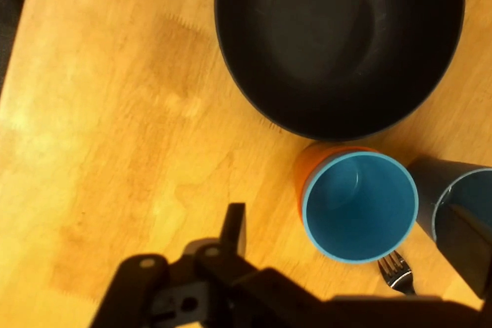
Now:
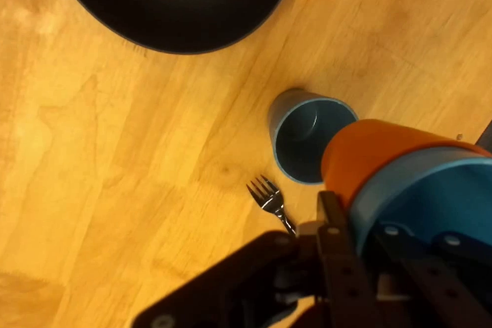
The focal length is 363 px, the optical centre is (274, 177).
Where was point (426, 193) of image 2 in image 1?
out of view
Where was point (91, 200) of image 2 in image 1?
hidden
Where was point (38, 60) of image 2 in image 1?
[181, 141]
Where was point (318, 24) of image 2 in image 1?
[453, 91]
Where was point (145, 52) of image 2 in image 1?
[280, 129]
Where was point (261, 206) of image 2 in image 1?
[390, 283]
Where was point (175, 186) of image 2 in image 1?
[300, 262]
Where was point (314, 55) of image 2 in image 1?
[448, 122]
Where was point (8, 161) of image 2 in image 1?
[142, 239]
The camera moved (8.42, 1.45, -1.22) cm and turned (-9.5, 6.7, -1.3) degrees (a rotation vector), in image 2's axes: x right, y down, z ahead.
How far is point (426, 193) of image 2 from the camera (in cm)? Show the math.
In image 1: out of view, so can't triangulate
Depth by eye ≈ 20.5 cm
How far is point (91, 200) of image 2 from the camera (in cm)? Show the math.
In image 1: hidden, so can't triangulate
Depth by eye ≈ 36.8 cm
